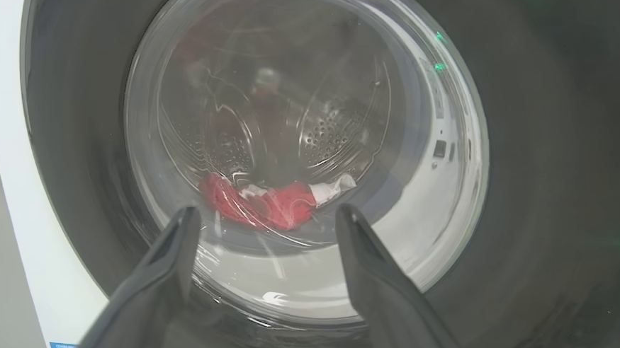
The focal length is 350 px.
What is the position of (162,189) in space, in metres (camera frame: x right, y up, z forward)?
(-0.169, -0.018, 0.381)

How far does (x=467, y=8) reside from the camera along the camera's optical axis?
30.1 cm

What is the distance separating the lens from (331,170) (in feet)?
1.505

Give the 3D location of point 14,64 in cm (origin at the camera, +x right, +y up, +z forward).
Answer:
(-27.8, 10.6, 29.2)

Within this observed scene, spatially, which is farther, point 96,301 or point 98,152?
point 96,301

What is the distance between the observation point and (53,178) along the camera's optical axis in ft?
1.034

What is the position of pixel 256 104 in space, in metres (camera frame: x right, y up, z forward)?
(-0.064, 0.083, 0.410)

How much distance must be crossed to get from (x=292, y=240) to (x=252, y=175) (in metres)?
0.100

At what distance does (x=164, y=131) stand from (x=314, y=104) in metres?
0.180

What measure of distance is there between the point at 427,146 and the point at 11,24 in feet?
1.442

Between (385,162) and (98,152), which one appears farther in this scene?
(385,162)

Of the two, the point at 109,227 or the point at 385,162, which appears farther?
the point at 385,162

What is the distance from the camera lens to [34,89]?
277 mm

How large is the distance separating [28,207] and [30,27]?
8.10 inches

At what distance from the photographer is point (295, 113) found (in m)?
0.419

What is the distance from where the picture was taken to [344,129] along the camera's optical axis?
16.93 inches

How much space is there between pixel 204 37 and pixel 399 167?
26.2 cm

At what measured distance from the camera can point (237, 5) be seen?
13.05 inches

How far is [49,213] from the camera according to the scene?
1.171ft

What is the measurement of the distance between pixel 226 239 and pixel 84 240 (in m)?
0.160

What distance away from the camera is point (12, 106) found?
1.004ft
